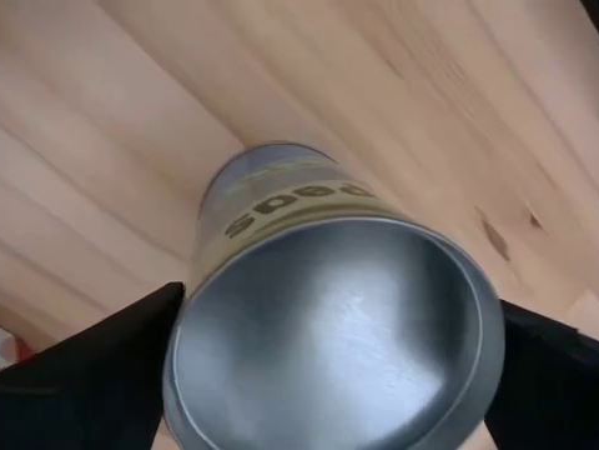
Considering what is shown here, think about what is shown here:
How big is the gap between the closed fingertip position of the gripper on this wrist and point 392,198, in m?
0.078

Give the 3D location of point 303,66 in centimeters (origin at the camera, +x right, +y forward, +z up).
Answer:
(0.1, 14.9, 5.8)

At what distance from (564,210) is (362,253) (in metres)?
0.157

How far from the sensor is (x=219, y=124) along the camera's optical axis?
0.490ft

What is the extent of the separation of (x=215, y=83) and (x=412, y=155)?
0.083m

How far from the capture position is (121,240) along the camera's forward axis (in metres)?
0.157

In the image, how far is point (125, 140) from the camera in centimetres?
14.5

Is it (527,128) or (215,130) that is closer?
(215,130)

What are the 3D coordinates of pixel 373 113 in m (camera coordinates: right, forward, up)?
(0.029, 0.159, 0.044)

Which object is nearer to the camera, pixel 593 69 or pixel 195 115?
pixel 195 115

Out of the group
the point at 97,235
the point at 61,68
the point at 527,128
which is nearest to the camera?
the point at 61,68

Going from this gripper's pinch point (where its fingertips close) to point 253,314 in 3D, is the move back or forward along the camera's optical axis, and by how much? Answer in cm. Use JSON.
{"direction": "back", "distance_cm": 2.5}

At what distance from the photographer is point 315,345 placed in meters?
0.088

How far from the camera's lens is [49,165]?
0.143 metres

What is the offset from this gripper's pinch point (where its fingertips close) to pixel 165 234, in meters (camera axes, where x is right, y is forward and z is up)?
(-0.059, 0.050, 0.015)

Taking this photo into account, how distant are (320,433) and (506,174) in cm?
14.2

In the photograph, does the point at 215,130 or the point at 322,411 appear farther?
the point at 215,130

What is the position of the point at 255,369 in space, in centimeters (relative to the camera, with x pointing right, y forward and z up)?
(-1.0, 8.7, -3.1)

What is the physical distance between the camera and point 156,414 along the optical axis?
0.087 meters

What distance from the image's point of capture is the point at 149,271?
0.163 meters

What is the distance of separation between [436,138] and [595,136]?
0.078 metres

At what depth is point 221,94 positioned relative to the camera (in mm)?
146

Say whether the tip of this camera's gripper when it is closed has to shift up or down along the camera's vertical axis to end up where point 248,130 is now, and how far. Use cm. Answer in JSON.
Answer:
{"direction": "up", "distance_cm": 5.4}

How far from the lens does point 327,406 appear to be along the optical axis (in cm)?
9.1

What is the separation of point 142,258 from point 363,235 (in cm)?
11.0

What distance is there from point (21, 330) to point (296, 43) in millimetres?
160

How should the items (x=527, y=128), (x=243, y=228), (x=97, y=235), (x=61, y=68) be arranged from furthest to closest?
(x=527, y=128) → (x=97, y=235) → (x=61, y=68) → (x=243, y=228)
